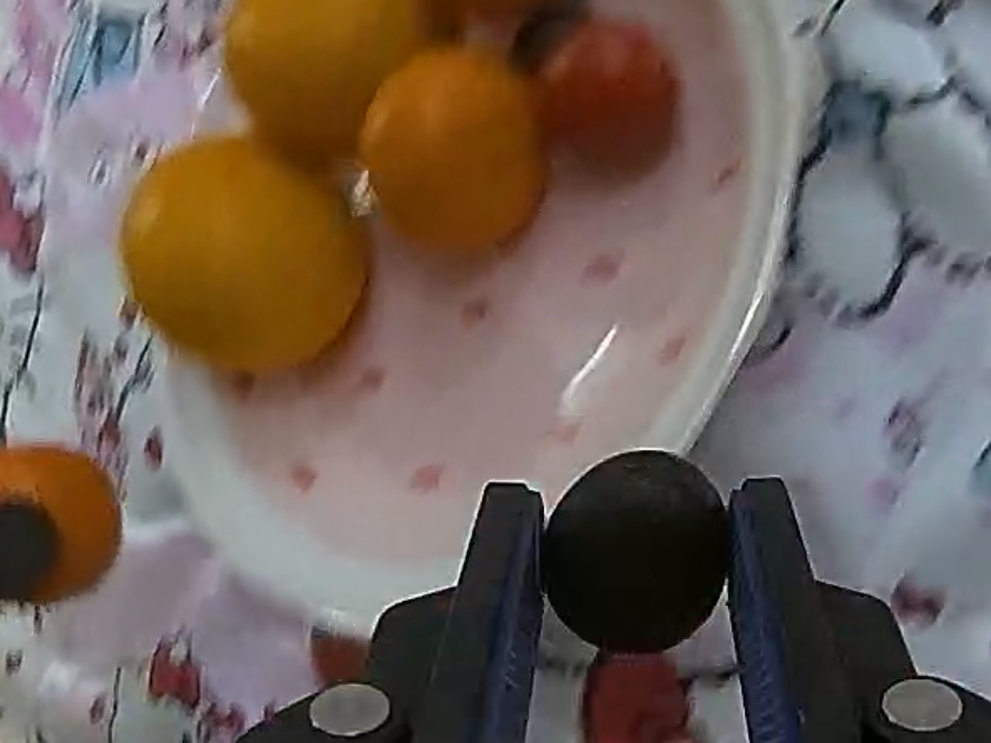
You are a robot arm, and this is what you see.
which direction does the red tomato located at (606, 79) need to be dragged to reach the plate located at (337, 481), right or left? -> left
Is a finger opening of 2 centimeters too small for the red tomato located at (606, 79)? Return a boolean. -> true
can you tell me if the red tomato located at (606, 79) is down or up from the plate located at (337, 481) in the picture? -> up
